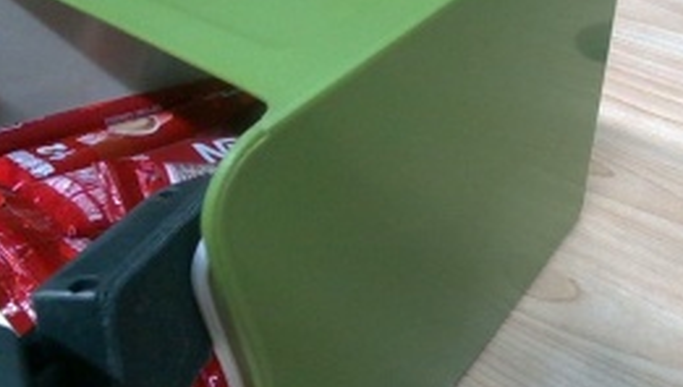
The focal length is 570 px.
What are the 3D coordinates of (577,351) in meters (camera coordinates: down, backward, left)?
(0.052, -0.180, -0.077)

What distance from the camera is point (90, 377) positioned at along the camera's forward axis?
0.066m

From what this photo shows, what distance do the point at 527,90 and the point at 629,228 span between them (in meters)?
0.111

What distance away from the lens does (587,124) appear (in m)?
0.176

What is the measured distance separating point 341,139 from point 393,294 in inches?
1.79

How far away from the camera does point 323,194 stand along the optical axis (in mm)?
89

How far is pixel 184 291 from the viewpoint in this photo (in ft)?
0.252

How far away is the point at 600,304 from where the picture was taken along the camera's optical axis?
7.48 inches

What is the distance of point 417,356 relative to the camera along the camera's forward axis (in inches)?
5.64

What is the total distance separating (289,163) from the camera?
0.081m

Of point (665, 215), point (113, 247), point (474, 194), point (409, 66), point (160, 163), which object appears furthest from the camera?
point (665, 215)

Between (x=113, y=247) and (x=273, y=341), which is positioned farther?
(x=273, y=341)

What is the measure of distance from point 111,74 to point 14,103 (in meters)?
0.028

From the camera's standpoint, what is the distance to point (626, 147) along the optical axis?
0.795 feet

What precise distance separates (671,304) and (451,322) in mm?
90

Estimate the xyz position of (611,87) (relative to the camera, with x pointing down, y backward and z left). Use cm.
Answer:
(-5.4, -27.5, -13.8)

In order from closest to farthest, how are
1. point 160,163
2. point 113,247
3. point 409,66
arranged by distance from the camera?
point 113,247 < point 409,66 < point 160,163

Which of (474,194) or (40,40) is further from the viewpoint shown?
(40,40)

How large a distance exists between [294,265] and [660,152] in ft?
0.687

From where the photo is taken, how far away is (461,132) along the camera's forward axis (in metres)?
0.115

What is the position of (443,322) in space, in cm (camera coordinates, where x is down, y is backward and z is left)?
(3.4, -14.7, -2.7)

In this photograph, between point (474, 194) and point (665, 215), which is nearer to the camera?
point (474, 194)

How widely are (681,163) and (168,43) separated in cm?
22.1
